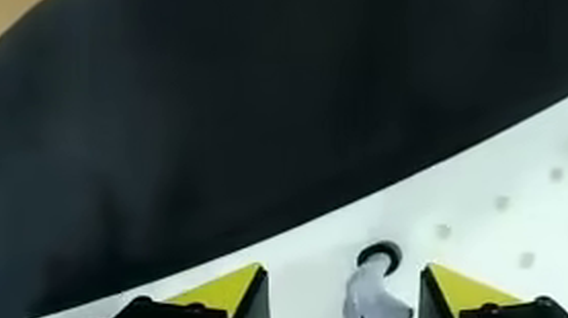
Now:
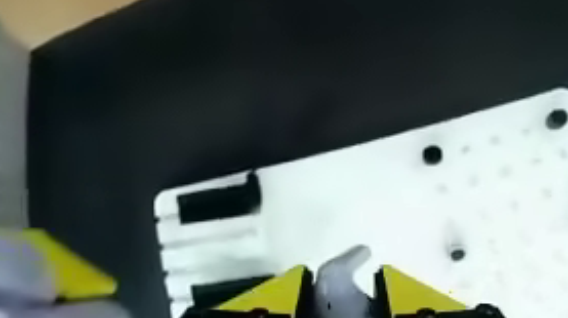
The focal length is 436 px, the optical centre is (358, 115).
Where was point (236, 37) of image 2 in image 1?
[71, 86]
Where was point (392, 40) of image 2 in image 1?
[285, 43]
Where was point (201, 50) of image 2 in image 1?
[37, 113]
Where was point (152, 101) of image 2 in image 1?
[0, 194]
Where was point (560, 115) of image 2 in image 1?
out of view
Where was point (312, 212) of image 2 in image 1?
out of view
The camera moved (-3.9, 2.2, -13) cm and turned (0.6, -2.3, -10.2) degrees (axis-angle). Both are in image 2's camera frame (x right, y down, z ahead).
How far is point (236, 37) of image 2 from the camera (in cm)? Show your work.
Same point in image 1: (71, 86)
Lens distortion: too large to triangulate
Depth ≈ 32.0 cm
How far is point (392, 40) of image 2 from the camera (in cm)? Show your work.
Same point in image 1: (285, 43)
Lens distortion: small
Corrected for the turn = (285, 43) rotated by (-0.6, 2.3, 10.2) degrees = (316, 38)
Disparity in x = 316 − 392 = -76 px
Pixels from centre = 316 − 358 = -42 px
Depth = (focal length × move right − pixels from centre × move ahead) / disparity = (436 × (-3.9) − (-42) × (-13)) / (-76) = (-1700.4 − 546) / (-76) = -2246.4 / (-76) = 29.6 cm
